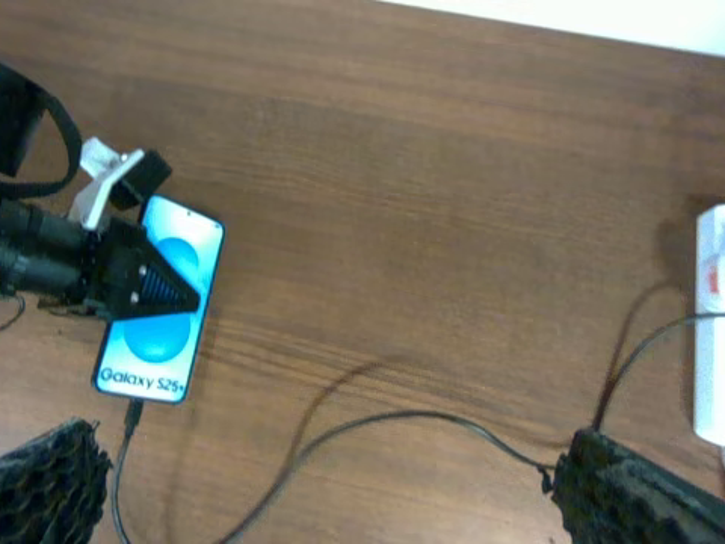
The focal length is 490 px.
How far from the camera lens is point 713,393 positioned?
407mm

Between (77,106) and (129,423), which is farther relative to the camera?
(77,106)

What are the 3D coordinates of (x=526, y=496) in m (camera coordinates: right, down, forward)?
(0.129, 0.177, 0.394)

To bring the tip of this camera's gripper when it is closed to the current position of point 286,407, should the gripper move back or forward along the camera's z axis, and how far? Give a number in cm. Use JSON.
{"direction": "forward", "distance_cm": 30.9}

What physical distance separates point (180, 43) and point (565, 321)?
1.560 ft

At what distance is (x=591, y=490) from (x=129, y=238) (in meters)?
0.326

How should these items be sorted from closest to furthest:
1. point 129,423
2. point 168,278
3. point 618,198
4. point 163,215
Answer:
point 168,278
point 129,423
point 163,215
point 618,198

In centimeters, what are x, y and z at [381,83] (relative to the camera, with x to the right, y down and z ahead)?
(1.9, -19.4, 50.6)

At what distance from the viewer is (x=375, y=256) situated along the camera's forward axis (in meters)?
0.448

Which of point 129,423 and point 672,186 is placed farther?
point 672,186

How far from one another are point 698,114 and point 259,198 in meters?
0.452

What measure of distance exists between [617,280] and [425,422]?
0.714 ft

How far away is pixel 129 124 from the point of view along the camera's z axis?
47.7 cm

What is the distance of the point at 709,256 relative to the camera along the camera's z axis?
0.446m

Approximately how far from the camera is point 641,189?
483 millimetres

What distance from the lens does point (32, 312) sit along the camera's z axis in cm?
41.5

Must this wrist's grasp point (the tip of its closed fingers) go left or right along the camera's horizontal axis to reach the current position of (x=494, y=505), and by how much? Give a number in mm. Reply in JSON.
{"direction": "right", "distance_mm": 109}

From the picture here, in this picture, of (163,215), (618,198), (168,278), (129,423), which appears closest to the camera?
(168,278)

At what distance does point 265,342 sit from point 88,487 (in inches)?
13.12

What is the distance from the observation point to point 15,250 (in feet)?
0.923

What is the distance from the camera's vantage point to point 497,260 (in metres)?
0.453

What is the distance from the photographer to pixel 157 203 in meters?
0.415

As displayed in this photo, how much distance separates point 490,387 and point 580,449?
1.106 ft

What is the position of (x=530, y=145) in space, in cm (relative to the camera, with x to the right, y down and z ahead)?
(16.5, -12.5, 49.2)

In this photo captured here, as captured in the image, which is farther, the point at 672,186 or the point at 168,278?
the point at 672,186

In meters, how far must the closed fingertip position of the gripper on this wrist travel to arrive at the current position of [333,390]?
0.322

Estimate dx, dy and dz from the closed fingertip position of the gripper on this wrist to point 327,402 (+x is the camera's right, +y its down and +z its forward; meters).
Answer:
(-0.024, 0.074, 0.312)
